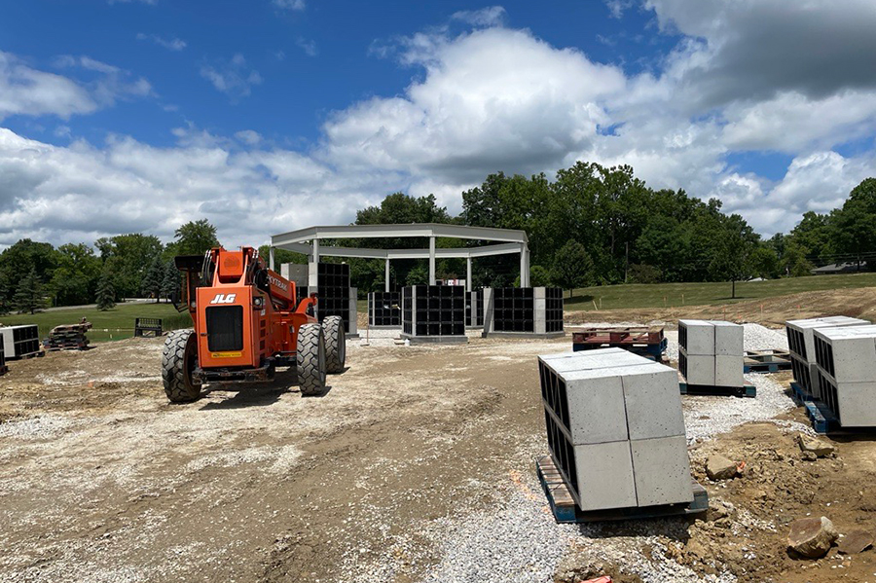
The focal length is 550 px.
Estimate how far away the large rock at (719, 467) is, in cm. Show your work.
Edges: (705, 467), (737, 467)
Physical size: about 38.5 cm
Size in the image = 737 - 705 = 32 px
Depth = focal length * physical size / size in the image = 550 * 38.5 / 32 = 661.7 cm
